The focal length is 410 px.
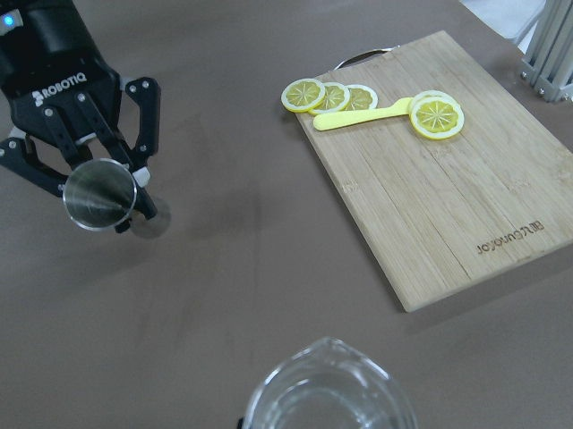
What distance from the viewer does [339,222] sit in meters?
0.450

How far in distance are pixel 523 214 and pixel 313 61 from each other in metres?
0.352

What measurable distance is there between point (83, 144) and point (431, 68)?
1.396ft

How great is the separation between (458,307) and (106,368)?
33.7 cm

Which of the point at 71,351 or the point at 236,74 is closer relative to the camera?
the point at 71,351

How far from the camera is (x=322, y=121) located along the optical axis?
49.7 cm

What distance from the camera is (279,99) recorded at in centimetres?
56.6

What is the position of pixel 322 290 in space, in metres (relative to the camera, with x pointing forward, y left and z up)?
(0.410, -0.035, -0.077)

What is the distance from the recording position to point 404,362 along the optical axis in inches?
14.36

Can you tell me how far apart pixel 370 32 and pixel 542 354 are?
0.482 metres

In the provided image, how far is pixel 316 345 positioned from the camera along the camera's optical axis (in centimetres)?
37.4

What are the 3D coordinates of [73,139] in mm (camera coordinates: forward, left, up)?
(318, 164, 56)

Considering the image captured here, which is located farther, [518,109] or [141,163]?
[518,109]

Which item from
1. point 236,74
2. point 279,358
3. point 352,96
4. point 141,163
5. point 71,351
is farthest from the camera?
point 236,74

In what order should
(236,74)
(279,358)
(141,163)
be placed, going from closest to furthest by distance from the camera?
(141,163) → (279,358) → (236,74)

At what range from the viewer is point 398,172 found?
1.492ft

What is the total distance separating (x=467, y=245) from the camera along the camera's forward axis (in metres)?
0.398

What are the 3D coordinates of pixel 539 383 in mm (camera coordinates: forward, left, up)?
(342, -209, -142)

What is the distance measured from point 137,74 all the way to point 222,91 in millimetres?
151

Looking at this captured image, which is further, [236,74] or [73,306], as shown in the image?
[236,74]

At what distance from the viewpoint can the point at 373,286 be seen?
0.406 m

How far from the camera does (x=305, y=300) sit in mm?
407

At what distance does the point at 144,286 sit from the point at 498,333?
0.347 m
